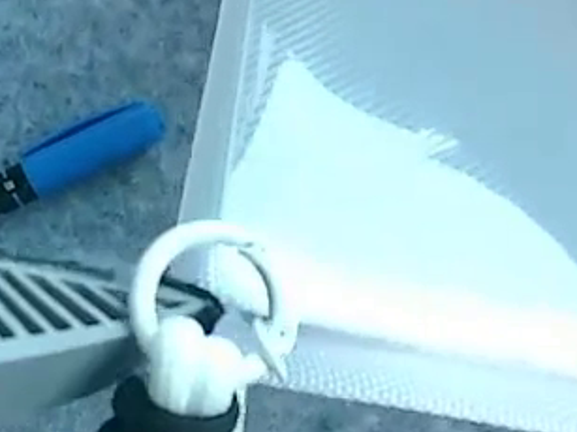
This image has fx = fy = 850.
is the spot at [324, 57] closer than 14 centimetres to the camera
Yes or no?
no
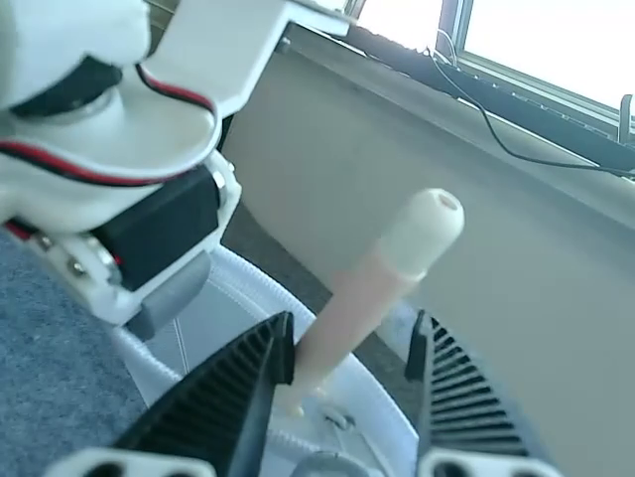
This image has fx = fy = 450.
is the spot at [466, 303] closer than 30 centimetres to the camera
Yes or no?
no
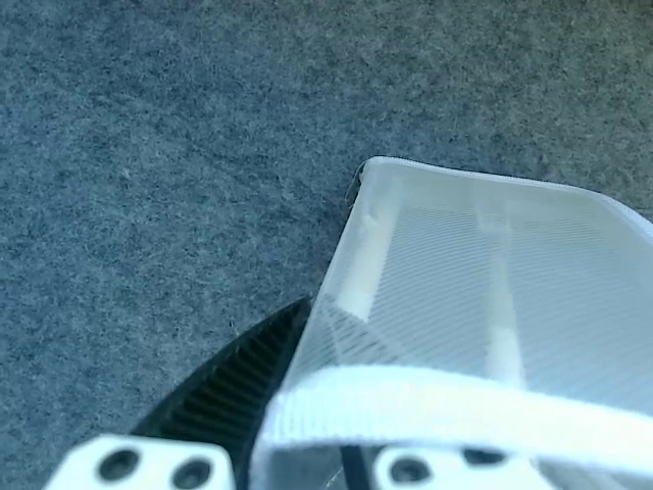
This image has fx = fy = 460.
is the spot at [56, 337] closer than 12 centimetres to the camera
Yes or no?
no
